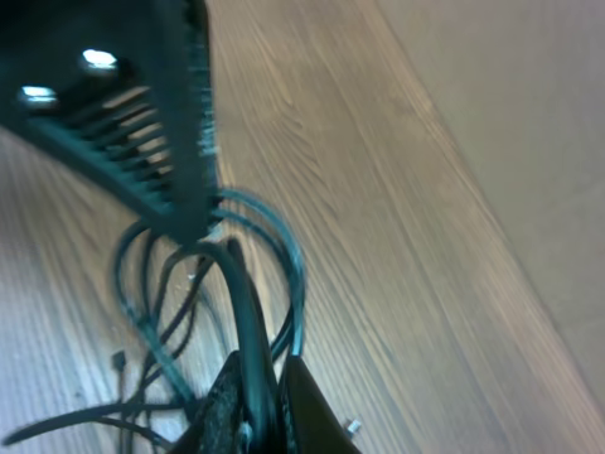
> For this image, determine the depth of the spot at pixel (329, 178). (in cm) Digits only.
55.2
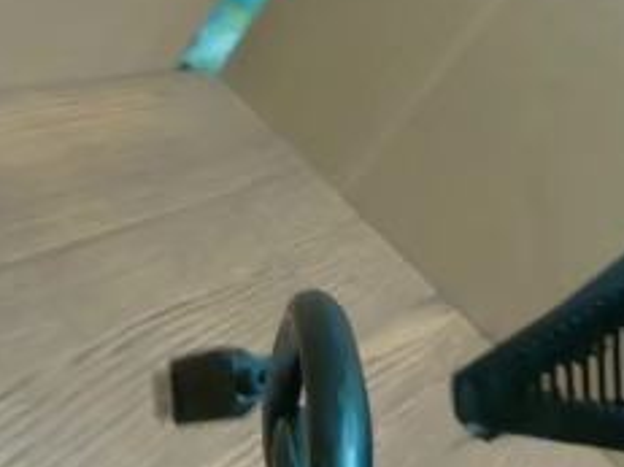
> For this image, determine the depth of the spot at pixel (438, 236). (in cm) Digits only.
95.9
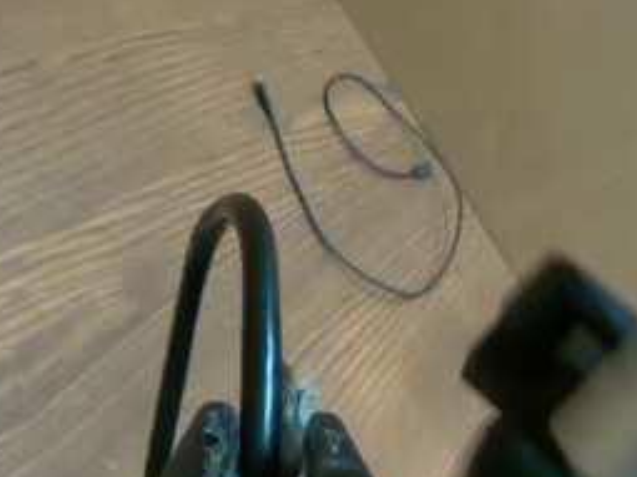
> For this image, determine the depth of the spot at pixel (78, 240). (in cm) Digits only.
53.3
